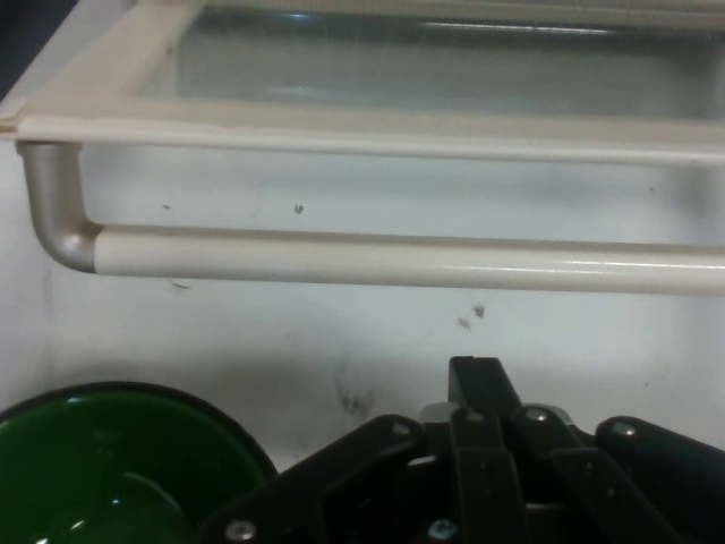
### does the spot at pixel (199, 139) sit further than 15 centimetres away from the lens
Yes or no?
yes

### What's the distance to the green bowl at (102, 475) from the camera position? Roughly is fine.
30 centimetres

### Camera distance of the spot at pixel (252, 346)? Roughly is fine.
36 centimetres

